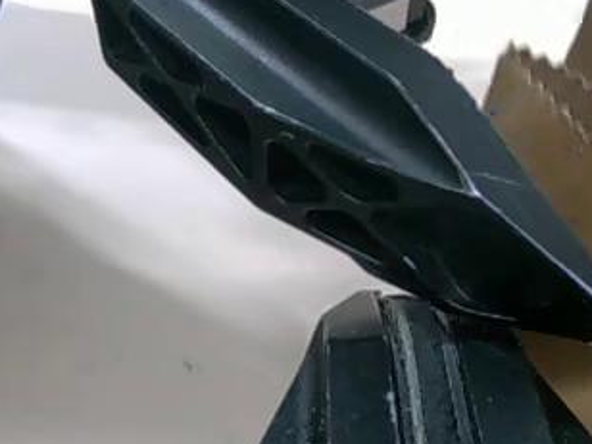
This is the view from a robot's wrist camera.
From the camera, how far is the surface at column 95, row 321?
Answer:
21.4 centimeters
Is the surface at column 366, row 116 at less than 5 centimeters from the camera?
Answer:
no
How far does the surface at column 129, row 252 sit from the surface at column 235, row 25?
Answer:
14.6 centimeters
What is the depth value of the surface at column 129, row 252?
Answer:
23.1 centimeters
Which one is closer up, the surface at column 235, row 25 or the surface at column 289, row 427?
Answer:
the surface at column 289, row 427
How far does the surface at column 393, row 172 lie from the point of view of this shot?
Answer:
8.1 centimeters
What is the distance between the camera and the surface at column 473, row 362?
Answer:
7.1 centimeters
